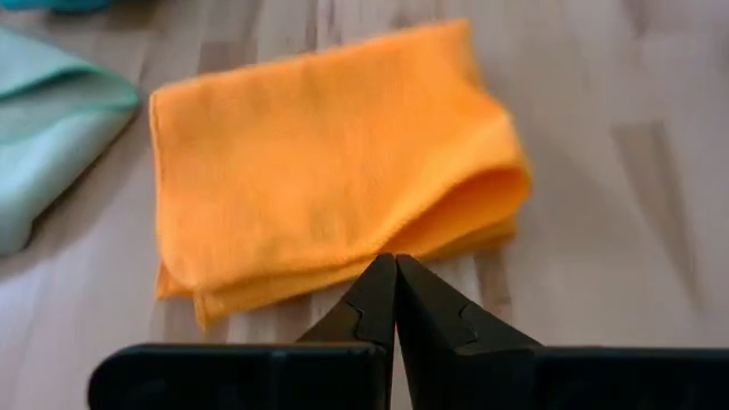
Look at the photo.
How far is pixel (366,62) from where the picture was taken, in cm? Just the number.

21.5

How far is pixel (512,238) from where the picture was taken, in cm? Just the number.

20.5

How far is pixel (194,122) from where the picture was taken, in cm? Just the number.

20.8

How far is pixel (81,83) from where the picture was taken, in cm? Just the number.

26.2

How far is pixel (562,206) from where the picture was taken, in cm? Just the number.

21.2

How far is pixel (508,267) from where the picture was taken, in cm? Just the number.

20.1

